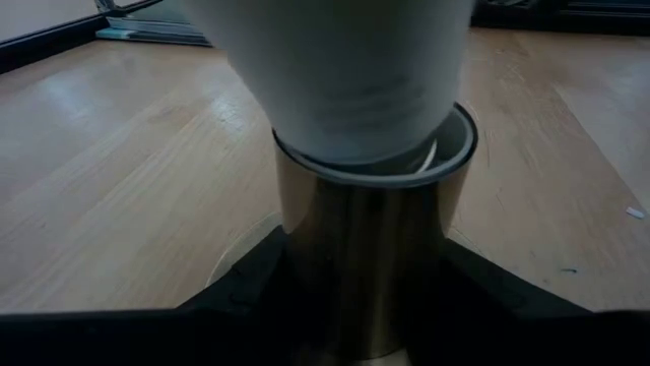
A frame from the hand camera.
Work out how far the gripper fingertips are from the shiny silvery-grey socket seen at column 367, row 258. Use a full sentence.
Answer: The separation between the fingertips and the shiny silvery-grey socket seen at column 367, row 258 measures 4.1 centimetres.
